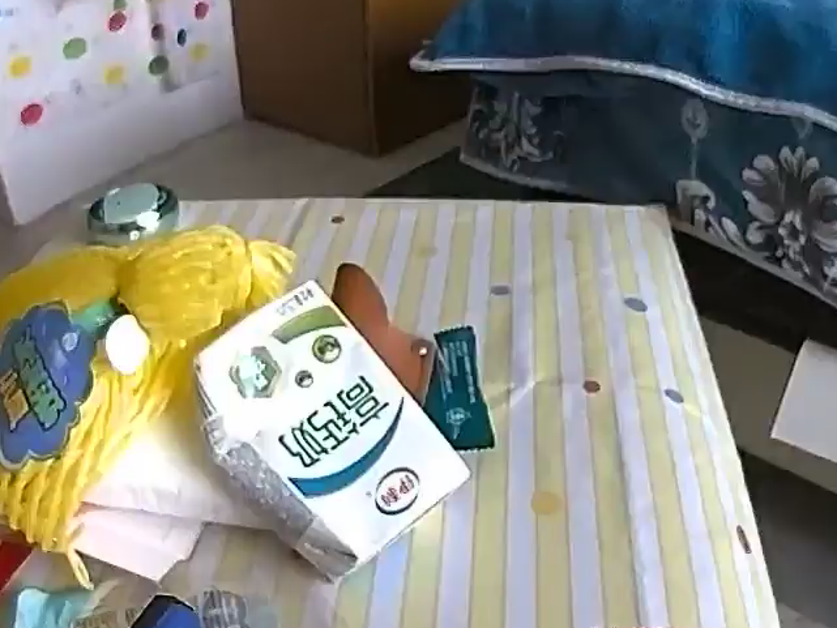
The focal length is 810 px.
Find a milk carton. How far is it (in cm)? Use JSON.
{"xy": [331, 440], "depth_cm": 31.0}
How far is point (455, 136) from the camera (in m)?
1.644
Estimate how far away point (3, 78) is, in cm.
120.6
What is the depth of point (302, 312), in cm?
32.0
